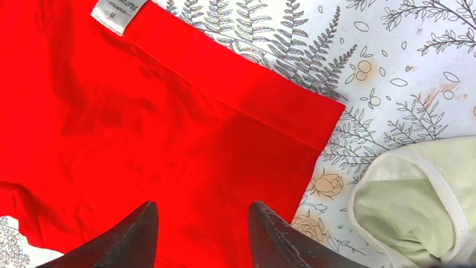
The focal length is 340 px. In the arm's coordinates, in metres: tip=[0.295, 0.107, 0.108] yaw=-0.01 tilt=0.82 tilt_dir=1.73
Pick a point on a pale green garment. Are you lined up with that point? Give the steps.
Pale green garment: at (441, 197)
Spot straight below the gripper: (229, 181)
Gap right in the image ≈ 0.135 m
Gap up in the image ≈ -0.007 m
Image right, in the arm's axes = (cos(yaw), sin(yaw)) = (cos(-0.01), sin(-0.01)) = (1.000, -0.010)
Image up, in the arm's axes = (-sin(yaw), cos(yaw)) = (0.010, 1.000)
Move = gap right × image right + gap up × image up = 0.135 × (1.000, -0.010) + (-0.007) × (0.010, 1.000) = (0.135, -0.008) m
Goal = tip + move = (0.295, 0.107) + (0.135, -0.008) = (0.430, 0.099) m
Length of the move = √(0.135² + (-0.008)²) = 0.135 m
Lined up (within 0.02 m)? 0.135 ≥ 0.02, so no
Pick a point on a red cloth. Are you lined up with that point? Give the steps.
Red cloth: at (98, 121)
Spot straight below the gripper: (229, 181)
Gap right in the image ≈ -0.097 m
Gap up in the image ≈ 0.044 m
Image right, in the arm's axes = (cos(yaw), sin(yaw)) = (cos(-0.01), sin(-0.01)) = (1.000, -0.010)
Image up, in the arm's axes = (-sin(yaw), cos(yaw)) = (0.010, 1.000)
Move = gap right × image right + gap up × image up = -0.097 × (1.000, -0.010) + 0.044 × (0.010, 1.000) = (-0.097, 0.045) m
Goal = tip + move = (0.295, 0.107) + (-0.097, 0.045) = (0.198, 0.152) m
Length of the move = √((-0.097)² + 0.045²) = 0.107 m
Lined up (within 0.02 m)? 0.107 ≥ 0.02, so no
